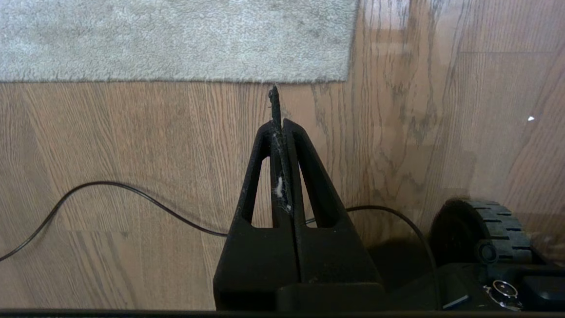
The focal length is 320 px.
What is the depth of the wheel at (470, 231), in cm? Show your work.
Actual size ≈ 13.9 cm
Edge pixels: (430, 232), (522, 230)
Apparent size = √((522 − 430)² + (232 − 230)²) = 92 px
Distance from the camera = focal length × actual size / apparent size = 320 × 13.9 / 92 = 48.3 cm
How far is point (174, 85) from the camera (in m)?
0.460
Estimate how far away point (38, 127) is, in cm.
49.7
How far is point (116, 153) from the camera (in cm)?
51.0
